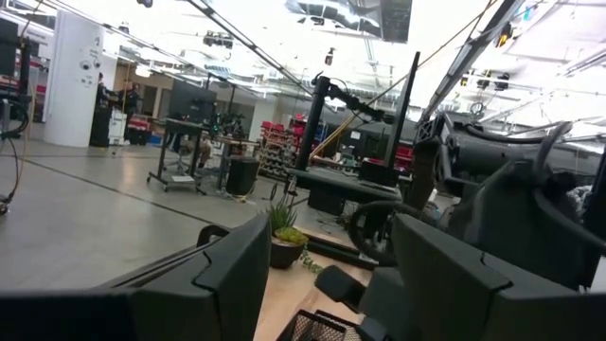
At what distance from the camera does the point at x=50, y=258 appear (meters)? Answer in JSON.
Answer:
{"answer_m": 1.721}
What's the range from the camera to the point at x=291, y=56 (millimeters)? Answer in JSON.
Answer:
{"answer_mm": 4624}
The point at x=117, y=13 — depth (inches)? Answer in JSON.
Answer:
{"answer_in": 171.7}
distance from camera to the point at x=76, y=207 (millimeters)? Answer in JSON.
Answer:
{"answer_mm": 2426}
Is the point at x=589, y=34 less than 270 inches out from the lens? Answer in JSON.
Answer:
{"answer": true}
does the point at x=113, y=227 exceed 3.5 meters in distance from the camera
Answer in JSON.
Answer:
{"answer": false}
